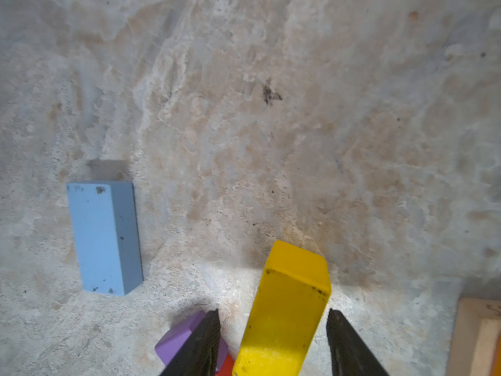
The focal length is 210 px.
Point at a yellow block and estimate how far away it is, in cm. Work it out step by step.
Location: (295, 287)
Endpoints: (252, 306), (316, 326)
Size in pixels = √((316 - 252)² + (326 - 306)²) = 67 px
Real size ≈ 2.7 cm
Depth = focal length · real size / size in pixels = 210 · 2.7 / 67 = 8.5 cm
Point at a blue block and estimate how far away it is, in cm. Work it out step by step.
Location: (100, 200)
Endpoints: (99, 180), (111, 294)
Size in pixels = √((111 - 99)² + (294 - 180)²) = 115 px
Real size ≈ 6.1 cm
Depth = focal length · real size / size in pixels = 210 · 6.1 / 115 = 11.1 cm
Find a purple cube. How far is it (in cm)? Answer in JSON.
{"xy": [178, 334], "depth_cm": 11.9}
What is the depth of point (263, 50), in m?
0.098
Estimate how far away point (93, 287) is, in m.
0.123
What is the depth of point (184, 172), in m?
0.116
